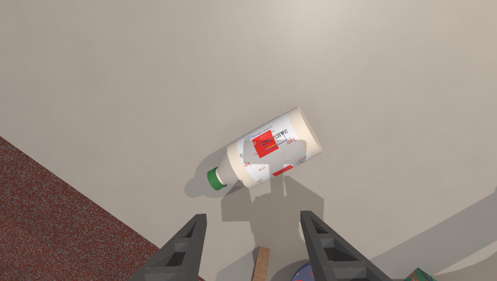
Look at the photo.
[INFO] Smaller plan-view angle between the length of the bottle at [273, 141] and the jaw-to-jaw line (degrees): 30
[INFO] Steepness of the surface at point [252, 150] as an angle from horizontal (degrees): 31
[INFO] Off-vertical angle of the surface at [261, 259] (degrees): 0
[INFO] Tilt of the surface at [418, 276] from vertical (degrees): 0
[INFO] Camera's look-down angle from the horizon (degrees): 72
